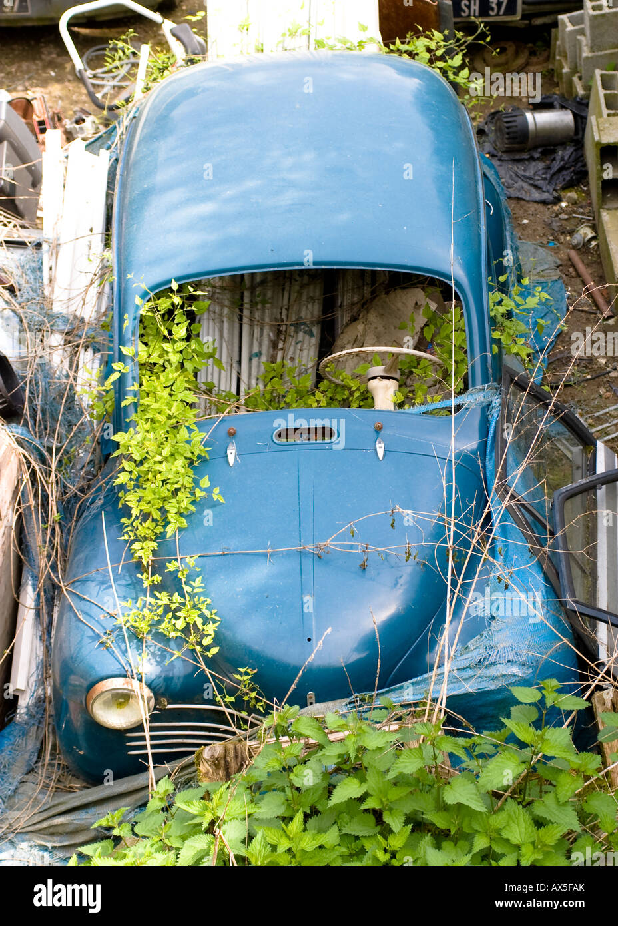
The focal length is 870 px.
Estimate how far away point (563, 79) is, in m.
7.84
